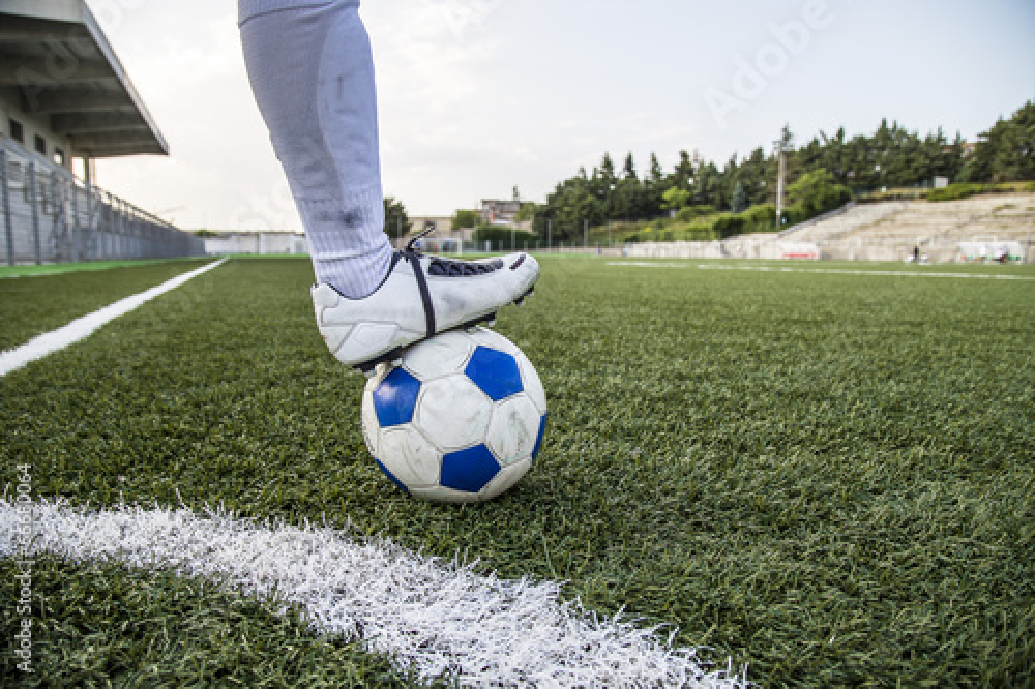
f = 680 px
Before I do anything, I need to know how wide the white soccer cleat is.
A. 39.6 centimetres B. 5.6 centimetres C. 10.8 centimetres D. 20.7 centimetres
C
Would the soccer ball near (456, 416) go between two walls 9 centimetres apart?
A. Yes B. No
B
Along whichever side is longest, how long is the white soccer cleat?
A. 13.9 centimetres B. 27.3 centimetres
B
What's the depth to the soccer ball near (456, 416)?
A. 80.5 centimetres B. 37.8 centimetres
A
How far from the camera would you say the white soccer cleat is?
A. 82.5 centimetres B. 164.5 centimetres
A
